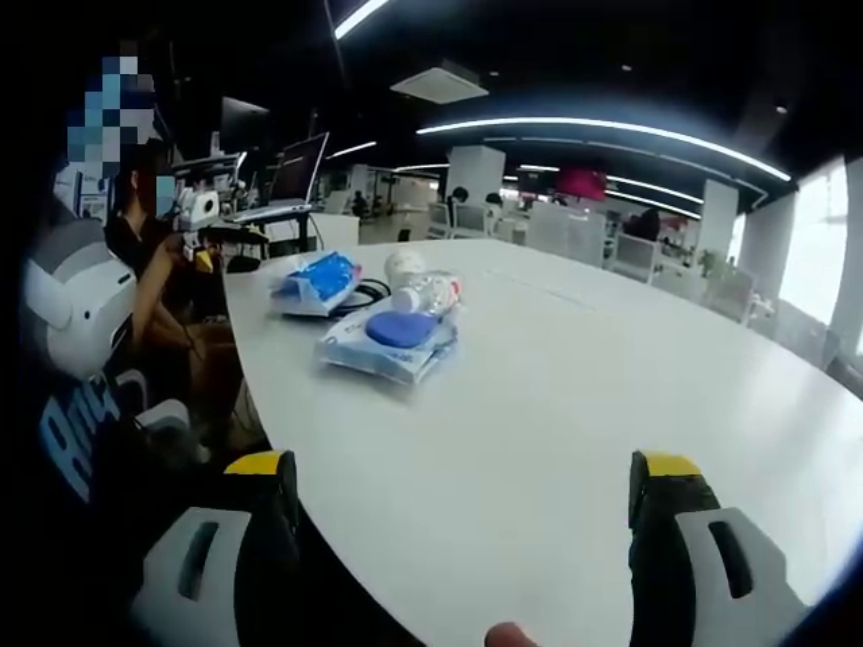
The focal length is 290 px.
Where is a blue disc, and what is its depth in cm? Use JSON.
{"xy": [391, 329], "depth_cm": 30.9}
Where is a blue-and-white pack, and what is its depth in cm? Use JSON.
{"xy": [348, 347], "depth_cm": 25.4}
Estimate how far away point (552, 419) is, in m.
0.241
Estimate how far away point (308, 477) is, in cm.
15.5
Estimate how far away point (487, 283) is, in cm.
61.6
